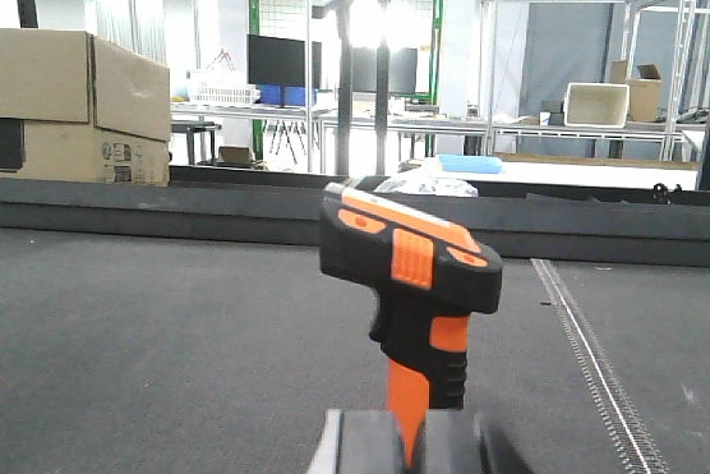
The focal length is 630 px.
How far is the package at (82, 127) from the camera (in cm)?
91.9
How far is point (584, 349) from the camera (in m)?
0.623
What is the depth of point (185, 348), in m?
0.587
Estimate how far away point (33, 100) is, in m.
0.949
